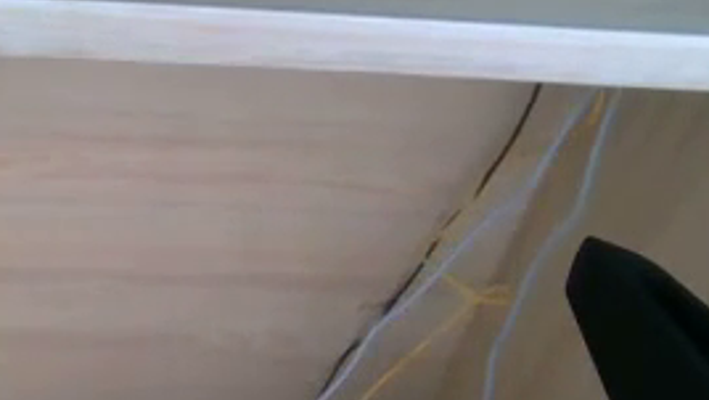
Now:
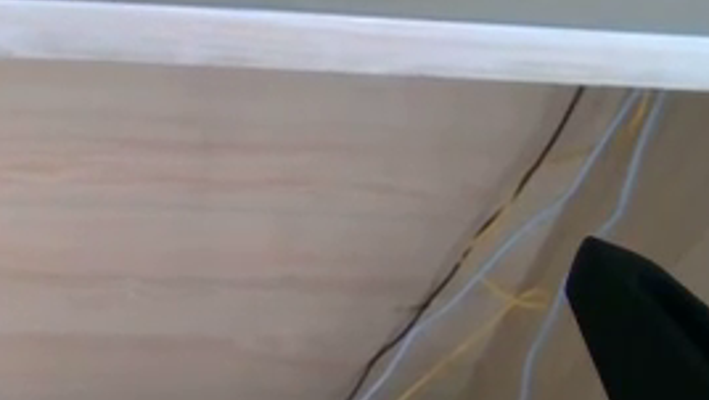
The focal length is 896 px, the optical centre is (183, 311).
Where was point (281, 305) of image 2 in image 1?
[247, 301]
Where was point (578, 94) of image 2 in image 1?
[536, 90]
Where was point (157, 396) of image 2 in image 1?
[125, 392]
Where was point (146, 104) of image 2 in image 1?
[102, 98]
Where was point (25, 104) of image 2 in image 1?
out of view
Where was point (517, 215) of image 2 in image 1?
[481, 211]
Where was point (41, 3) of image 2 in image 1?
out of view
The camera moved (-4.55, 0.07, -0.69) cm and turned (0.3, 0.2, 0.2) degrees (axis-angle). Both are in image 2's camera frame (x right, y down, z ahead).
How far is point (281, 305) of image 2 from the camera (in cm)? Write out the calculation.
Match in image 1: (247, 301)
Lens distortion: small
Corrected for the turn = (247, 301) rotated by (-0.3, -0.2, -0.2) degrees = (244, 305)
Shift in x = 244 - 281 = -37 px
Pixels from centre = 244 - 183 = 61 px
Depth = (focal length * move right - pixels from centre * move ahead) / shift = (896 * (-4.55) - 61 * (-0.69)) / (-37) = (-4076.8 - (-42.09)) / (-37) = -4034.71 / (-37) = 109.0 cm
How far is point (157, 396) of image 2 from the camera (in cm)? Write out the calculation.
Match in image 1: (125, 392)
Lens distortion: small
Corrected for the turn = (125, 392) rotated by (-0.3, -0.2, -0.2) degrees = (122, 397)
Shift in x = 122 - 157 = -35 px
Pixels from centre = 122 - 183 = -61 px
Depth = (focal length * move right - pixels from centre * move ahead) / shift = (896 * (-4.55) - (-61) * (-0.69)) / (-35) = (-4076.8 - 42.09) / (-35) = -4118.89 / (-35) = 117.7 cm
